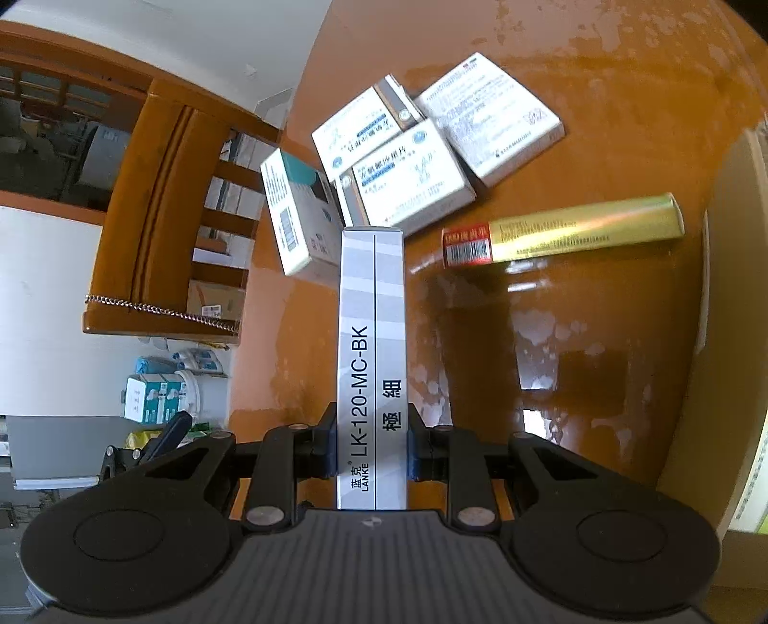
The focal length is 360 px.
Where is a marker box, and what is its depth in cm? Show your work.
Pixel: (372, 365)
Opposite edges: (337, 368), (406, 368)
Span in the image = 406 − 337 = 69 px
Real span ≈ 2.4 cm
Distance from the camera = focal length × real span ÷ span in the image = 360 × 2.4 ÷ 69 = 12.5 cm
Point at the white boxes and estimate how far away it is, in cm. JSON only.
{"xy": [399, 154], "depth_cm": 21.4}
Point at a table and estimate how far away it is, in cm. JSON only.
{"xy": [600, 336], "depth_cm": 17.4}
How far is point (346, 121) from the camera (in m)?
0.243
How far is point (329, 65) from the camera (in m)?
0.328
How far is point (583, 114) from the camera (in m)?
0.179
